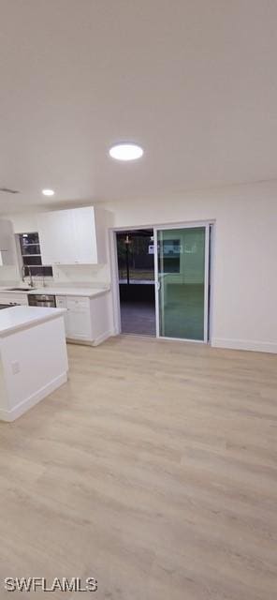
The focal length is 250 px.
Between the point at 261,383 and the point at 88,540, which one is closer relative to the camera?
the point at 88,540

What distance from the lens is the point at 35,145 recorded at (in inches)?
83.0

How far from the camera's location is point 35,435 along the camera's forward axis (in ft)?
7.19

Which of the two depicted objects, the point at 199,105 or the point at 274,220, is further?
the point at 274,220

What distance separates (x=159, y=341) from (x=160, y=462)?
2.53 meters

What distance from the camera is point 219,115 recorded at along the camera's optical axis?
1704 millimetres

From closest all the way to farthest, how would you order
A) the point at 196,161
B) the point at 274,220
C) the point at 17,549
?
the point at 17,549, the point at 196,161, the point at 274,220

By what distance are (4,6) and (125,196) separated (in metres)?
3.15

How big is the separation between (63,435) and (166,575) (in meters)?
1.25

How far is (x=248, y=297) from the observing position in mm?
3730

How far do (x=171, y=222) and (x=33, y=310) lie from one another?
7.89 feet

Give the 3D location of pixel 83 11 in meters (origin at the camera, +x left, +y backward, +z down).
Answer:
(0.20, -0.94, -1.07)

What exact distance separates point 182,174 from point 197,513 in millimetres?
3121

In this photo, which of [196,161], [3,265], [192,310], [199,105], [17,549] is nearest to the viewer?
[17,549]

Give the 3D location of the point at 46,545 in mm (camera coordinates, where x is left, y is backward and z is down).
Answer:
(493, -1358, 1309)

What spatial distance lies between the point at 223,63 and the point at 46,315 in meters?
2.43

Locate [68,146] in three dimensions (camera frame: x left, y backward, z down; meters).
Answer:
(0.59, -2.13, -1.29)

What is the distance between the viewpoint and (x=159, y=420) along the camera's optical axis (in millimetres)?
2336

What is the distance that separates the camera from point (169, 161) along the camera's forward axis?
2.56 m

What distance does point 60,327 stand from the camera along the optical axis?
2969 mm

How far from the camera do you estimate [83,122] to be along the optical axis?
174cm

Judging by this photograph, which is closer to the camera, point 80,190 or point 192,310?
point 80,190

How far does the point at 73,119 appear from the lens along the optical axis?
1698 millimetres
